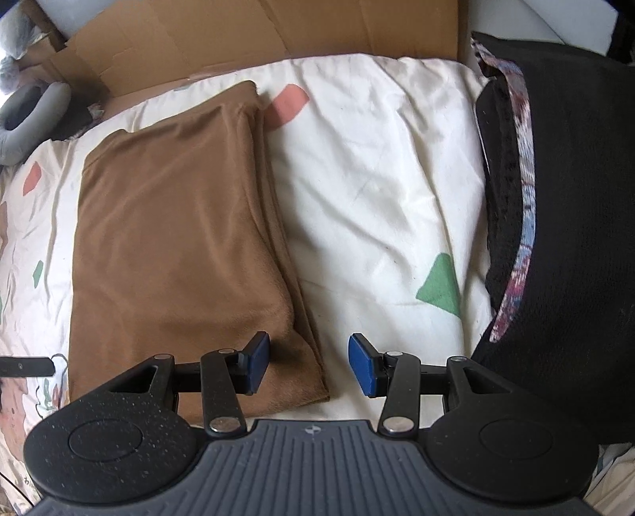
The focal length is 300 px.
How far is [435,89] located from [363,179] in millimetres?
132

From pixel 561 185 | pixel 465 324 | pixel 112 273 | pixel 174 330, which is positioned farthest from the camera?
pixel 112 273

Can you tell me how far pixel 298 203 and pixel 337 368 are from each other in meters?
0.13

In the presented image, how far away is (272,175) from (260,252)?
9.4cm

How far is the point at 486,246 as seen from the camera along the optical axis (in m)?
0.19

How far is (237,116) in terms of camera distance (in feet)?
0.80

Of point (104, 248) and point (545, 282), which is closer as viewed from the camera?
point (545, 282)

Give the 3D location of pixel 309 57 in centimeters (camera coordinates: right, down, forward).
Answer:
(-1.0, -28.3, 31.4)

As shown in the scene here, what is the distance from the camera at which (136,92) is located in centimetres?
45.7

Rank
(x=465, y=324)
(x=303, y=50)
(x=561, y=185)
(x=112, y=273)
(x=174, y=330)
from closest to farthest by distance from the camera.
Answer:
(x=561, y=185), (x=465, y=324), (x=174, y=330), (x=112, y=273), (x=303, y=50)

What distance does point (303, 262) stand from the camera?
0.723ft

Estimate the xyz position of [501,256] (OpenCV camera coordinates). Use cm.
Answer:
(9.6, -0.8, 13.1)

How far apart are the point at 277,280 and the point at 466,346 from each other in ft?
0.42

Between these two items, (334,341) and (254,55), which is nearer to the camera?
(334,341)

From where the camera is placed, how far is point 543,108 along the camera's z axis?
94mm

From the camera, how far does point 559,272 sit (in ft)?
0.33

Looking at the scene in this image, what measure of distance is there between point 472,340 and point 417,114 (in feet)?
0.66

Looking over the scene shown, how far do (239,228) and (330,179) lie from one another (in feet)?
0.29

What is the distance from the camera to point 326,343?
194 mm

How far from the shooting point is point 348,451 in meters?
0.05

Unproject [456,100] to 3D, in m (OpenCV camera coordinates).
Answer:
(0.132, -0.162, 0.221)

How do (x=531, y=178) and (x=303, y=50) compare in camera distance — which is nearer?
(x=531, y=178)

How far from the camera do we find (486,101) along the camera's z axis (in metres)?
0.20
